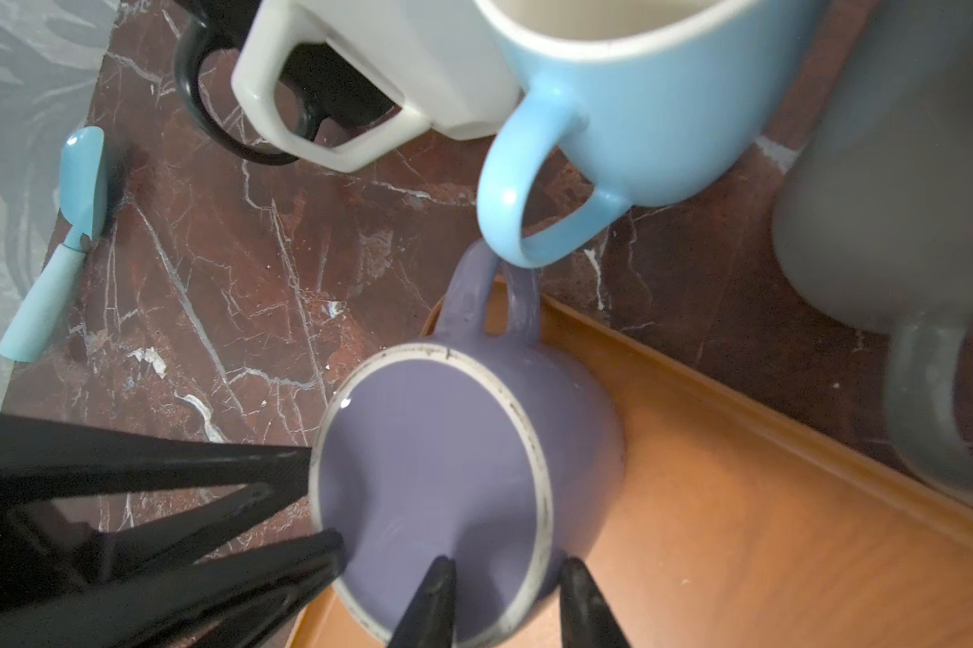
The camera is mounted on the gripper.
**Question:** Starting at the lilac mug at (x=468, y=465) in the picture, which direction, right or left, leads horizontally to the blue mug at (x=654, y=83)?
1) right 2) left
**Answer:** 1)

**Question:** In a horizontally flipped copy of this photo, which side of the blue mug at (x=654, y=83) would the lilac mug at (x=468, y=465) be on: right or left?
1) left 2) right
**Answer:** 2)

